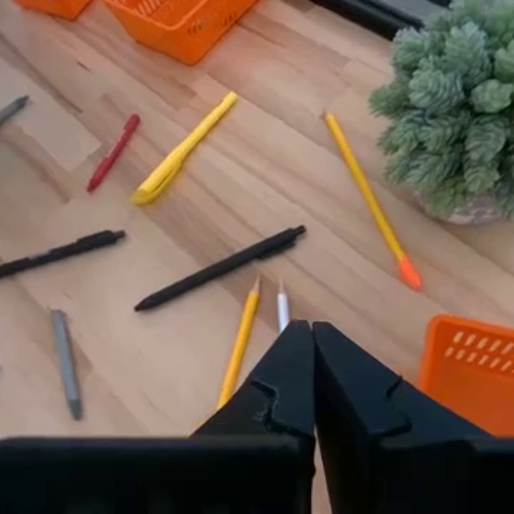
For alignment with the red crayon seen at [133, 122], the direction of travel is left.
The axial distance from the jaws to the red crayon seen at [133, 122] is 35.7 cm.
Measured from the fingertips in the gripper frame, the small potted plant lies 10.7 cm to the right, 4.9 cm up and 15.5 cm forward.
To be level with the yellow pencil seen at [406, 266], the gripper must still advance 21.8 cm.
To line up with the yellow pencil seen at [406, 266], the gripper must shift right.
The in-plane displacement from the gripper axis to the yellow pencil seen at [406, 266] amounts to 8.7 cm to the right and 6.7 cm down.
